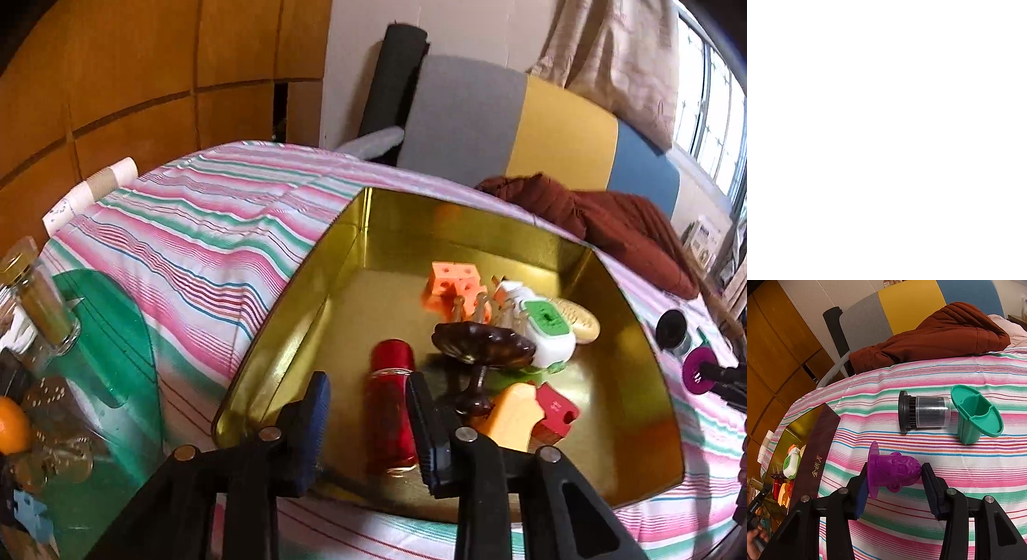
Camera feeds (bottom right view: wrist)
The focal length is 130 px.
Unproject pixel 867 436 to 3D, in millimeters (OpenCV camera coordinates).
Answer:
(-34, 27, 223)

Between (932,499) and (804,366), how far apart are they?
1.397m

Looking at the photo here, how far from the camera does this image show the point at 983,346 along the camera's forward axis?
203mm

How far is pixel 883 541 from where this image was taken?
104mm

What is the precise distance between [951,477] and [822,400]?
1.539ft

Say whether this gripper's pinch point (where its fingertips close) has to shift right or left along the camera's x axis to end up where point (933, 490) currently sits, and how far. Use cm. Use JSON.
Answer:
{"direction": "right", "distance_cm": 2.0}

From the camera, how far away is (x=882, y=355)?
0.377m

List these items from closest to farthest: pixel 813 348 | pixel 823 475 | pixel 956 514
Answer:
pixel 956 514
pixel 823 475
pixel 813 348

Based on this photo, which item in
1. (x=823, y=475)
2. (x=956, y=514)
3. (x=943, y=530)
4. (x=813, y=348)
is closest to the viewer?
(x=956, y=514)

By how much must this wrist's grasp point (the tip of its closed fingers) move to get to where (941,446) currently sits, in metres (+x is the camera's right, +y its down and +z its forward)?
(0.060, -0.013, 0.031)

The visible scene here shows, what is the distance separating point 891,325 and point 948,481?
2.875 ft

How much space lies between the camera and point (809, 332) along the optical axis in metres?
1.025

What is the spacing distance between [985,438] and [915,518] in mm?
131

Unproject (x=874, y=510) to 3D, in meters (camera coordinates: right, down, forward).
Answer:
(-0.018, 0.111, 0.136)

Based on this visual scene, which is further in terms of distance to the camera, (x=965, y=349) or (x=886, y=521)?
(x=965, y=349)

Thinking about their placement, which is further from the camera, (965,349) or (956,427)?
(965,349)

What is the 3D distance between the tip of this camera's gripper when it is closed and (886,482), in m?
0.029

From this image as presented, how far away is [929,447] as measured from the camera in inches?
6.44

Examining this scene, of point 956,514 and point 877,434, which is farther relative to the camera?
point 877,434

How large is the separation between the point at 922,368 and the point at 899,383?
0.229 feet

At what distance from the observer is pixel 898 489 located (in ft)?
0.339

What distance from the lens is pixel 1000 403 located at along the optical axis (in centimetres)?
15.0

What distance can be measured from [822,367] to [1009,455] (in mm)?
1538

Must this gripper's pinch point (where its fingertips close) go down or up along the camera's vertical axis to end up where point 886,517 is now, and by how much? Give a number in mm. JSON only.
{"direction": "down", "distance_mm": 67}

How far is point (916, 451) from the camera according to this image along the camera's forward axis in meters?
0.168

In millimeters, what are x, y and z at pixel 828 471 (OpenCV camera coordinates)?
(-106, 89, 206)

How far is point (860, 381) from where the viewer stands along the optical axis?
37.6 centimetres
